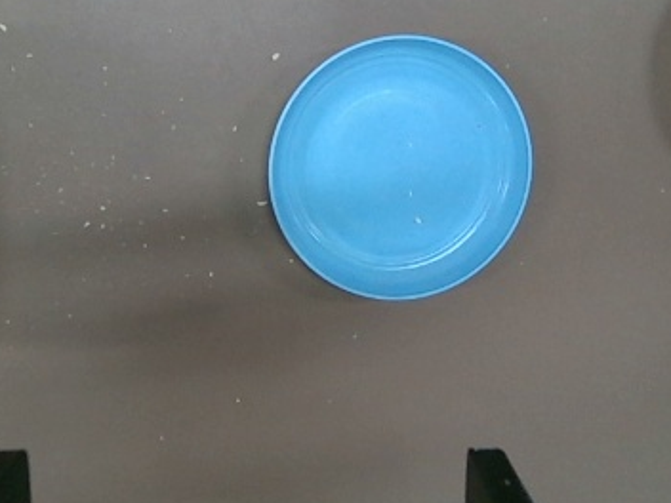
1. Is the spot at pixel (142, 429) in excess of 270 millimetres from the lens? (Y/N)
Y
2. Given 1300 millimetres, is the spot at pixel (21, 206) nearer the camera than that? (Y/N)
Y
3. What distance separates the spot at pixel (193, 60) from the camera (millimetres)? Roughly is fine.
528 millimetres
